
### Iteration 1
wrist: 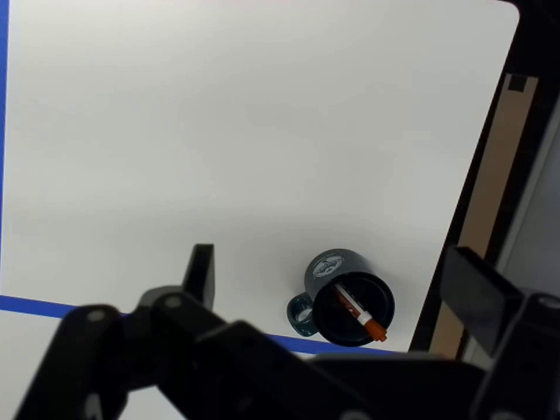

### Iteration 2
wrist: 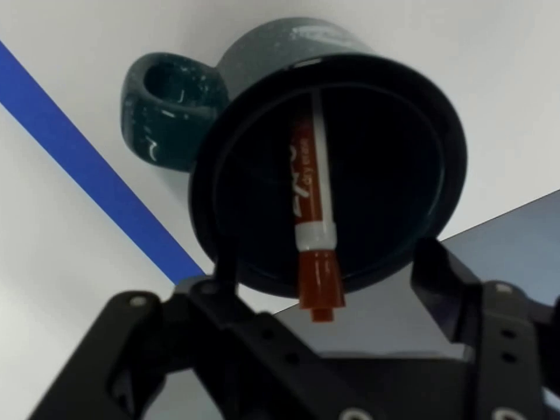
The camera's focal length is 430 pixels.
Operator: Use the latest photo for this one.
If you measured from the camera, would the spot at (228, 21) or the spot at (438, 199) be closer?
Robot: The spot at (438, 199) is closer.
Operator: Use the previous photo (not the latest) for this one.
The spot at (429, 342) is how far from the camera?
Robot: I'd say 165 centimeters.

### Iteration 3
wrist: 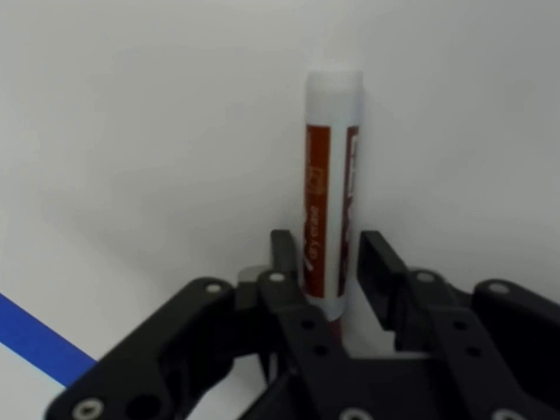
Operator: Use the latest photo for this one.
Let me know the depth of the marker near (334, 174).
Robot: Depth: 15 centimeters.
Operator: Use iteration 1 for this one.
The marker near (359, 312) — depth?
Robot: About 55 centimeters.
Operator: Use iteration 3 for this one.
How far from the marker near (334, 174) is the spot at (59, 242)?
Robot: ~12 centimeters
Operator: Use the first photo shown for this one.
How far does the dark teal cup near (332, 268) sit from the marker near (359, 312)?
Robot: 6 centimeters or so.
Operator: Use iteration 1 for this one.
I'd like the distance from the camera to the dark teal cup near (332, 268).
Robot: The camera is 55 centimeters from the dark teal cup near (332, 268).
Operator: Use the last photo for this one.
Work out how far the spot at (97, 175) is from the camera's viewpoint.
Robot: The spot at (97, 175) sits about 17 centimeters away.
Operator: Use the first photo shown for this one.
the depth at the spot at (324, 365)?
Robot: Estimated at 10 centimeters.
